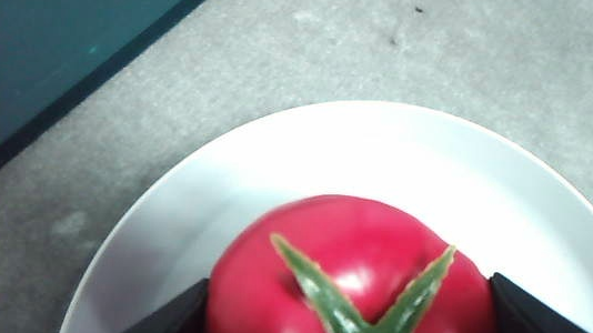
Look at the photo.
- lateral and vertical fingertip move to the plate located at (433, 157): right: 0.030 m, then up: 0.006 m
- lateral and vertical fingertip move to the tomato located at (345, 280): left: 0.003 m, then up: 0.006 m
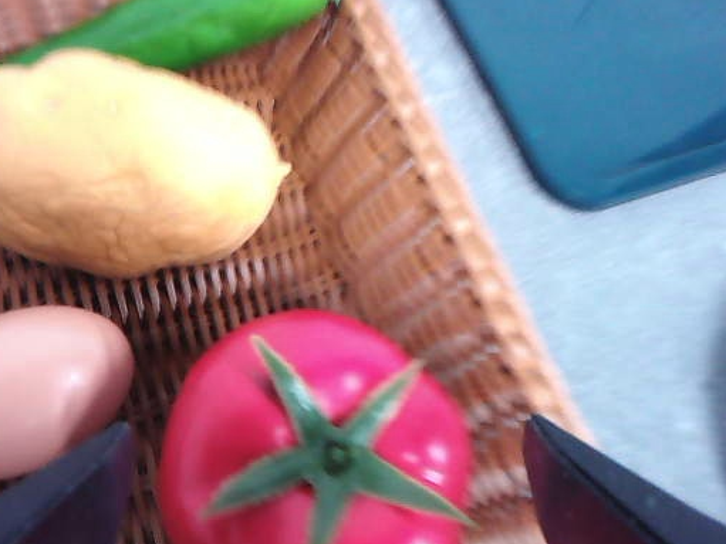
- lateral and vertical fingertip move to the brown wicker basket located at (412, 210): right: 0.024 m, then up: 0.021 m
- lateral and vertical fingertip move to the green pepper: left: 0.049 m, then up: 0.079 m
